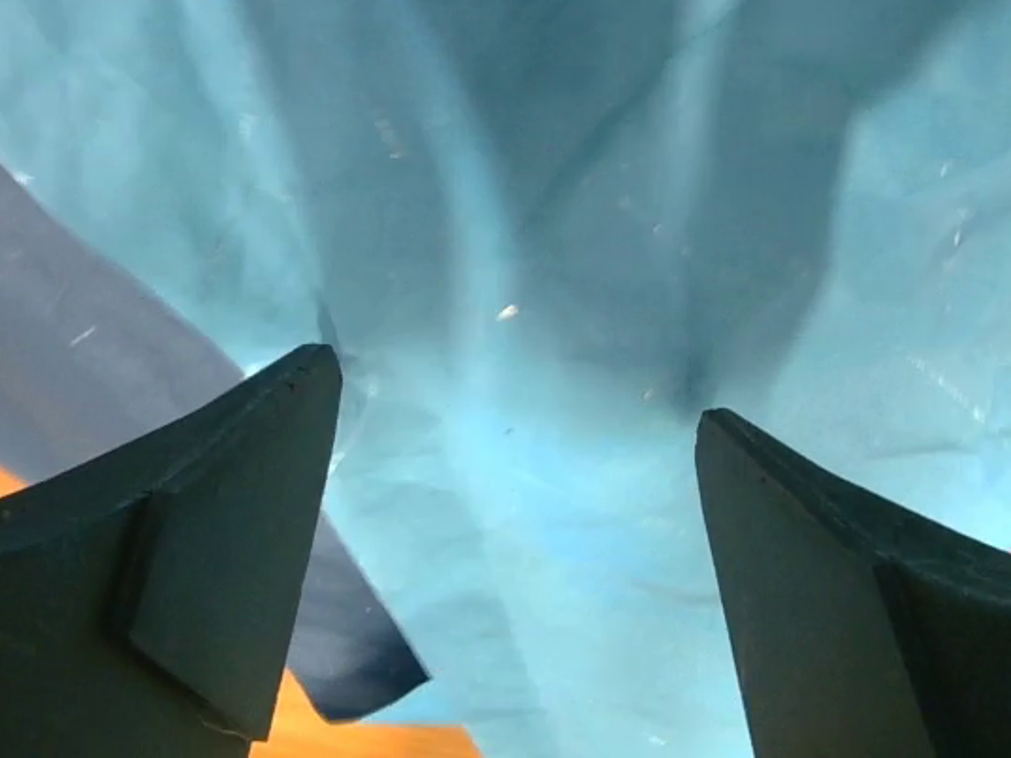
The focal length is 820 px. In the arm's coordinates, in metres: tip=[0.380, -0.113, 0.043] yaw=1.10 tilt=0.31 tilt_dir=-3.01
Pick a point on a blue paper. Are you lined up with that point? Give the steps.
Blue paper: at (652, 138)
Where the gripper would land: (515, 383)
Gap right in the picture ~ 0.021 m
Gap up in the picture ~ 0.052 m
Picture right, in the arm's axes = (cos(yaw), sin(yaw)) = (cos(1.10), sin(1.10)) = (0.454, 0.891)
Picture up, in the arm's axes = (-sin(yaw), cos(yaw)) = (-0.891, 0.454)
Move = gap right * picture right + gap up * picture up = 0.021 * (0.454, 0.891) + 0.052 * (-0.891, 0.454) = (-0.037, 0.042) m
Target = tip + move = (0.380, -0.113) + (-0.037, 0.042) = (0.343, -0.071) m
Distance to move = sqrt((-0.037)**2 + 0.042**2) = 0.056 m
Lined up (within 0.02 m)? 0.056 >= 0.02, so no
